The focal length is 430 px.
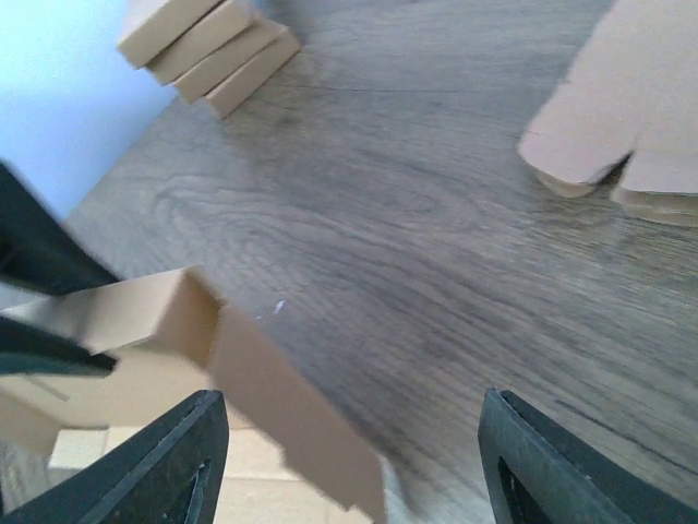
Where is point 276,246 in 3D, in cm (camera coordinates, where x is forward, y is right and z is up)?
(34.8, -5.8, 1.3)

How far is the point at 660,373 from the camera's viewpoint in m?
0.175

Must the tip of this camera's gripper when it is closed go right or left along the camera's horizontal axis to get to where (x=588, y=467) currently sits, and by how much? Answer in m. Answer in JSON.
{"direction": "right", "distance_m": 0.033}

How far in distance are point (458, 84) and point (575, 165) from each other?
0.513ft

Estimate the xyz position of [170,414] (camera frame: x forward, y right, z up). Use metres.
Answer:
(0.079, -0.033, -0.028)

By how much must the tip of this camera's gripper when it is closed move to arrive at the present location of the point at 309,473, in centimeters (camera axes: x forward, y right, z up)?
(5.7, -1.5, -4.1)

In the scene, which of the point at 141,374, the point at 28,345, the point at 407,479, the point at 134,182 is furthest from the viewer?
the point at 134,182

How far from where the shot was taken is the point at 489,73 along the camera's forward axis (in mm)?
329

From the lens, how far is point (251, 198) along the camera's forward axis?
15.99 inches

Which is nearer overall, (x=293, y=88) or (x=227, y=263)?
(x=227, y=263)

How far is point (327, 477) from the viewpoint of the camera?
0.161m

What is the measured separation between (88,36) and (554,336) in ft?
2.467

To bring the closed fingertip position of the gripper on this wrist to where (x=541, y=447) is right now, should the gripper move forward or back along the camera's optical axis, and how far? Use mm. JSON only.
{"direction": "back", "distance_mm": 25}

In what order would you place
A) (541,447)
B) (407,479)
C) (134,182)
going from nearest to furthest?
(541,447)
(407,479)
(134,182)

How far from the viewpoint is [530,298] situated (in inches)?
8.66

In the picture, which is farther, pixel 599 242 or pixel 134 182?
pixel 134 182

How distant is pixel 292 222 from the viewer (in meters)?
0.354

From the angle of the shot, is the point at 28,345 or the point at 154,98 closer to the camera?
the point at 28,345

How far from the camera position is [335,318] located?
0.911 feet

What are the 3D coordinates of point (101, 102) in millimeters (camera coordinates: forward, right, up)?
(671, -390, 255)

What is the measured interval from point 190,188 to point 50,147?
1.095 feet

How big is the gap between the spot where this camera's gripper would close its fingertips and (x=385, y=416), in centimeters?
14.0

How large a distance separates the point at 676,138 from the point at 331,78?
32.9cm

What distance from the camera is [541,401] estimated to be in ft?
0.631

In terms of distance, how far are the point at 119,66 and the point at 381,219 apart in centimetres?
60.4

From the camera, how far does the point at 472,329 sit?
227mm

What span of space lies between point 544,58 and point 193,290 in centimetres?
29.9
